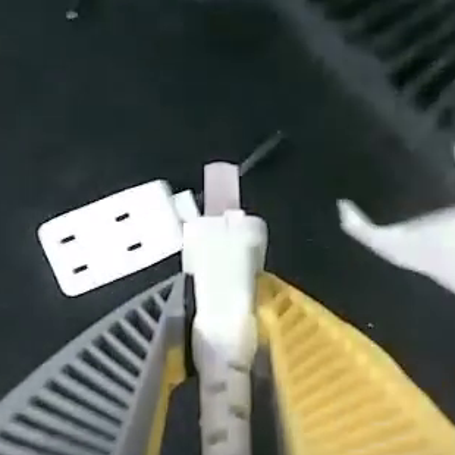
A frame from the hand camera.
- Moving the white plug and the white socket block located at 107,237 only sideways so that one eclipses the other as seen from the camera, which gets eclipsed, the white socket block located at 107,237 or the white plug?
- the white socket block
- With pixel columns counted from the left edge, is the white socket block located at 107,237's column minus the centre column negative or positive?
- negative
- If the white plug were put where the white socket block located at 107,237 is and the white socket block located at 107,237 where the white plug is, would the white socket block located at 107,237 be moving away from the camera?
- no
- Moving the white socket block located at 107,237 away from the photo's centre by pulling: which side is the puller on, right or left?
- left
